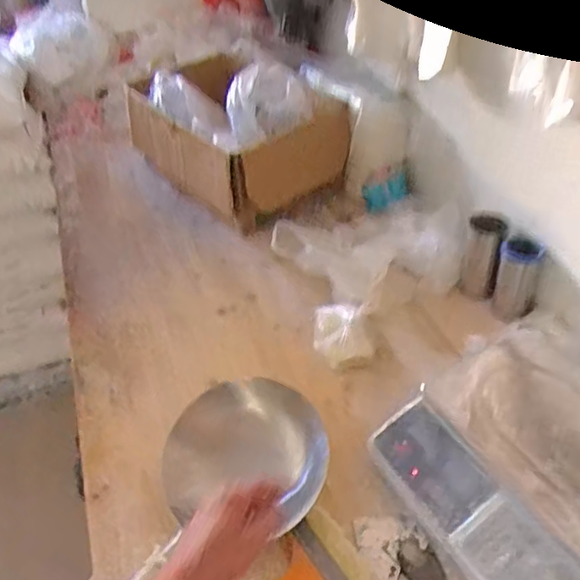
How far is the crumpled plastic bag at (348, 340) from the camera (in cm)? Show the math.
Edge pixels: (339, 304), (339, 368)
Physical size ≈ 11.8 cm
Size in the image = 368 − 304 = 64 px
Focal length ≈ 580 px
Distance from the camera = focal length × physical size ÷ size in the image = 580 × 11.8 ÷ 64 = 106.9 cm
